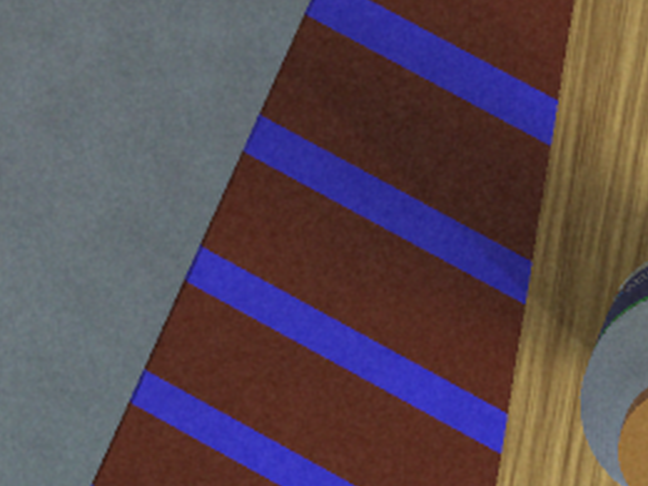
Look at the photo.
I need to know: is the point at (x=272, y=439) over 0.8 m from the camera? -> nope
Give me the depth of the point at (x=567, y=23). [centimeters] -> About 43.8 cm from the camera.
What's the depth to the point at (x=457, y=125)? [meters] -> That's 0.452 m.
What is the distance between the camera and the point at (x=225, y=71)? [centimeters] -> 130.4 cm or so.
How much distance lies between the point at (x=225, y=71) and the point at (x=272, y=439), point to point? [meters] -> approx 0.854 m
